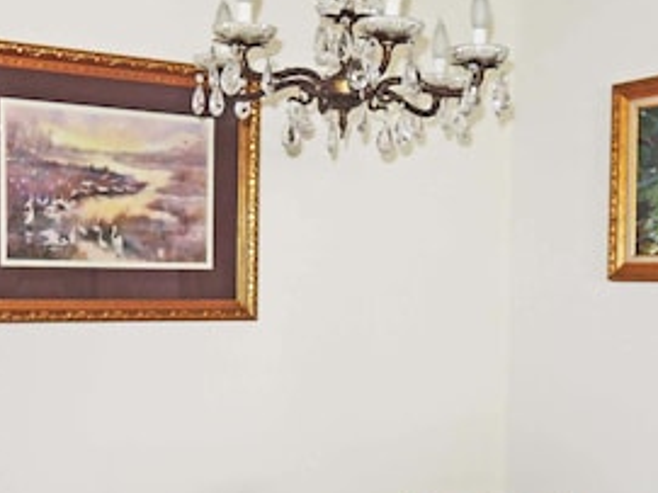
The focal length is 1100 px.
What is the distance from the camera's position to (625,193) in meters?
3.17

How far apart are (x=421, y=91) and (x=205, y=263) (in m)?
1.25

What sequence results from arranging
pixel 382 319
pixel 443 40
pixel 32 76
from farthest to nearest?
pixel 382 319 > pixel 32 76 > pixel 443 40

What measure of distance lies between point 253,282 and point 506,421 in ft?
3.41

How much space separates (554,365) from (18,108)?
174cm

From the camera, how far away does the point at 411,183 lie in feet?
11.3

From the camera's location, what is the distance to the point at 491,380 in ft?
11.7

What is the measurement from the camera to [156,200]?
2991 millimetres

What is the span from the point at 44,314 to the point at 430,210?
126 centimetres

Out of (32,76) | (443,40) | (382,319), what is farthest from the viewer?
(382,319)

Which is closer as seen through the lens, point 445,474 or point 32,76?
point 32,76

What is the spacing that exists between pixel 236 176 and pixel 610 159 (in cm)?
108

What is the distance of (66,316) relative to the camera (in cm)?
285

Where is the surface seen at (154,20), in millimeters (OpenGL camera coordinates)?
(-461, 590, -3019)

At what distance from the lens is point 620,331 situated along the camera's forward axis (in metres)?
3.17

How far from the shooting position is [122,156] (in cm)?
295

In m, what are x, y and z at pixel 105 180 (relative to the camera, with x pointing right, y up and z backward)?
(-0.58, 0.17, -2.93)

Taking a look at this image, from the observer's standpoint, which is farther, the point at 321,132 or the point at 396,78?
the point at 321,132

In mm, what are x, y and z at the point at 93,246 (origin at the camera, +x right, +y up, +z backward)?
(-612, -4, -2902)

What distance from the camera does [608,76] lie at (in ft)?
10.7

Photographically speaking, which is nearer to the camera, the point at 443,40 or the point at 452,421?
the point at 443,40

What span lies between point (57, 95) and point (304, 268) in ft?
2.74

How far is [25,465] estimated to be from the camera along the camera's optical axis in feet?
9.14
